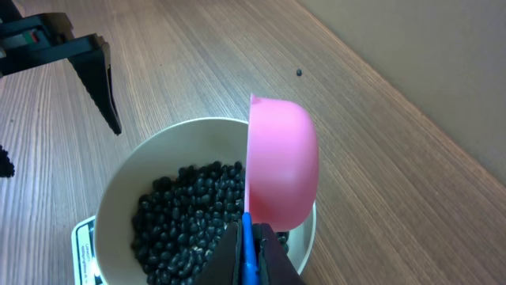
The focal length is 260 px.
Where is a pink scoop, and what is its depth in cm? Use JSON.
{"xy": [281, 157], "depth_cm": 12.3}
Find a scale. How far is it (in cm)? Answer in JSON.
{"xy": [87, 273], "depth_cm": 24.9}
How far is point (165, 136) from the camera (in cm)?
23.7
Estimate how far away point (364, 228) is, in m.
0.280
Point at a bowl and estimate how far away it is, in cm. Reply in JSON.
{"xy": [202, 141], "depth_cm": 25.8}
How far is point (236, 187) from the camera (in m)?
0.254
